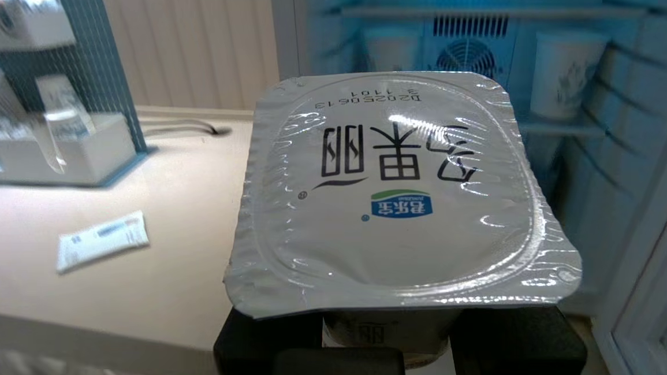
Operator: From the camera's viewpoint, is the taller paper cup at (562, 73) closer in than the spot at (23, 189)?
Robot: Yes.
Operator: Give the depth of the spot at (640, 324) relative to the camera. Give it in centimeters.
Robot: 33
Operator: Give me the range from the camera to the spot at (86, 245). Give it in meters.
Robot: 0.59
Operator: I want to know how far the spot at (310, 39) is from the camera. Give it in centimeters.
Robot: 35
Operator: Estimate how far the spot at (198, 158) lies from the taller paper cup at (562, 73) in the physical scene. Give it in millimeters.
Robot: 716
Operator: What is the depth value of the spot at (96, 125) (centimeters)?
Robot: 77
